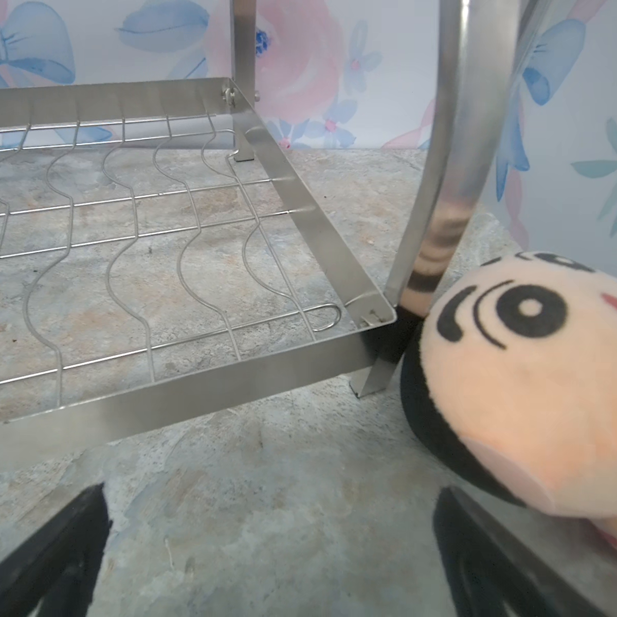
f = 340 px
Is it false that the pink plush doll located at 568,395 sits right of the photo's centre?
no
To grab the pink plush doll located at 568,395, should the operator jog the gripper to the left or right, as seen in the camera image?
right
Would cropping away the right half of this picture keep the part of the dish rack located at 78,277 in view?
yes
